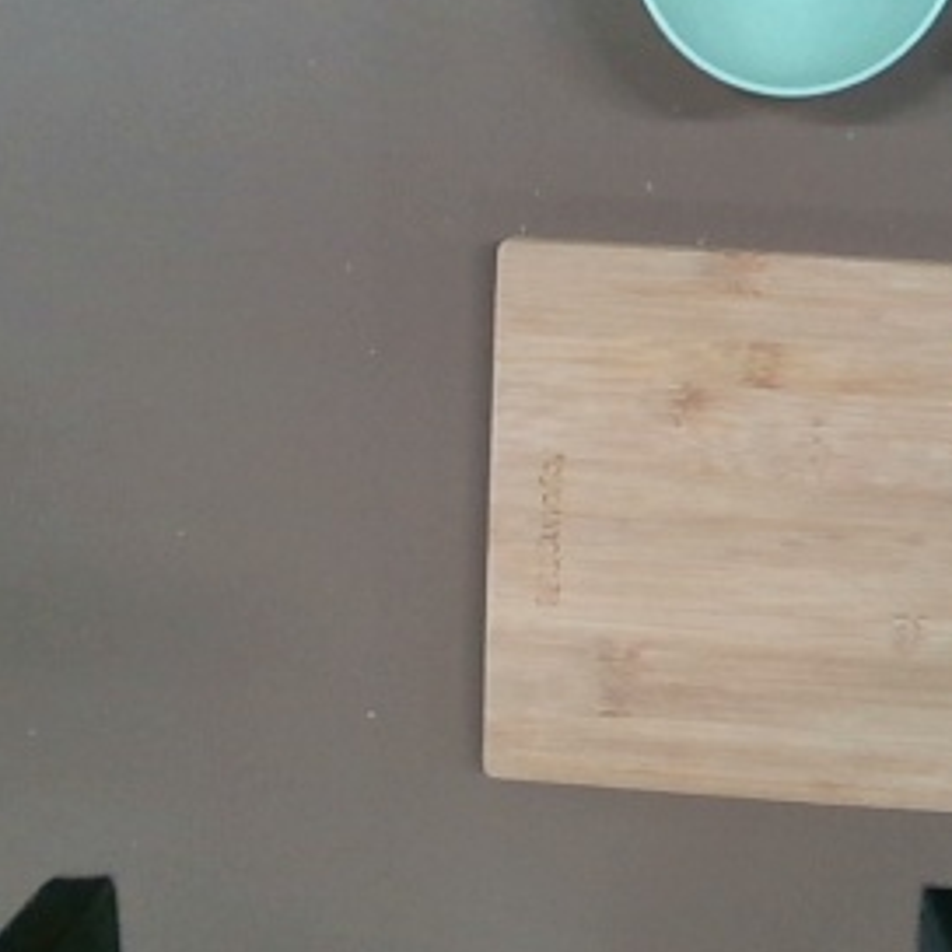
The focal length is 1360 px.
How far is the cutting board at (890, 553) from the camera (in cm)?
59.5
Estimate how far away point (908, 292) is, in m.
0.54
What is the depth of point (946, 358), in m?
0.55
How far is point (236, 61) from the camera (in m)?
0.55
